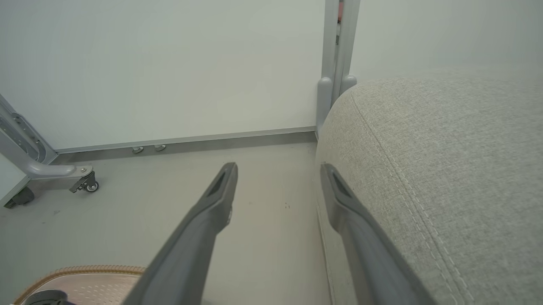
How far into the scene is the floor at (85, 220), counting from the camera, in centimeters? 54.7 centimeters or so.
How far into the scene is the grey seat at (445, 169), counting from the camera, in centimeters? 15.5 centimeters or so.
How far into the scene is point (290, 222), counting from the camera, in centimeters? 49.0 centimeters or so.
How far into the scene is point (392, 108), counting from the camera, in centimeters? 22.9 centimeters or so.
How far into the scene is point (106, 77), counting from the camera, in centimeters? 53.5 centimeters or so.
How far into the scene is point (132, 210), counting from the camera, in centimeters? 55.8 centimeters or so.
